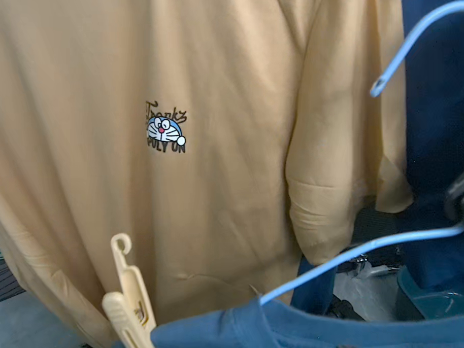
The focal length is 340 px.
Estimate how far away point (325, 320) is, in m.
0.197
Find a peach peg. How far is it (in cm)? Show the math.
Location: (132, 311)
Edges: (104, 312), (149, 298)
Size in the image = sqrt((149 - 104)^2 + (312 - 298)^2) = 47 px
Actual size ≈ 2.9 cm
Distance = focal length * actual size / size in the image = 340 * 2.9 / 47 = 21.0 cm
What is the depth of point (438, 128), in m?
0.257
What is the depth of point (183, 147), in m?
0.281
